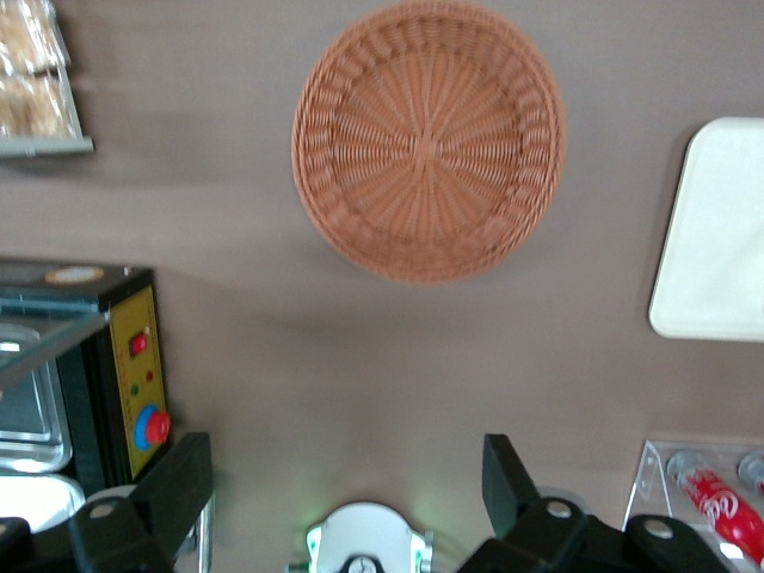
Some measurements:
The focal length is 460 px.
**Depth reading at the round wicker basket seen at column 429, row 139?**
53.2 cm, roughly.

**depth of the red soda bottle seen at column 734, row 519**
About 55.8 cm.

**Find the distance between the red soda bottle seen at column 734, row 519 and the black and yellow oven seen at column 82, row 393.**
Best guess: 77.9 cm.

